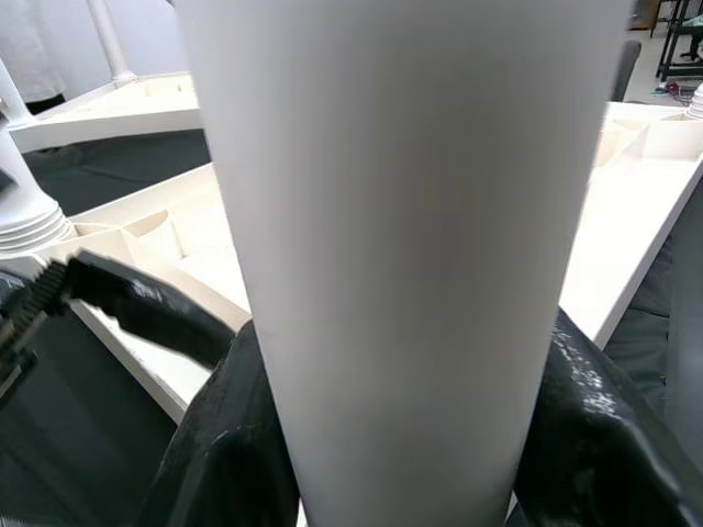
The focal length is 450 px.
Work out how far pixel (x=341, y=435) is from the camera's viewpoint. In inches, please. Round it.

2 in

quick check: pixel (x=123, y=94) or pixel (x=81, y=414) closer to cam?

pixel (x=81, y=414)

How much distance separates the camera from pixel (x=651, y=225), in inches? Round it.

13 in

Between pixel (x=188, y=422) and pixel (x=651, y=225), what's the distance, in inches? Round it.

14 in

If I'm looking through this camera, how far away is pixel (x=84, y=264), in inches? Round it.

6 in

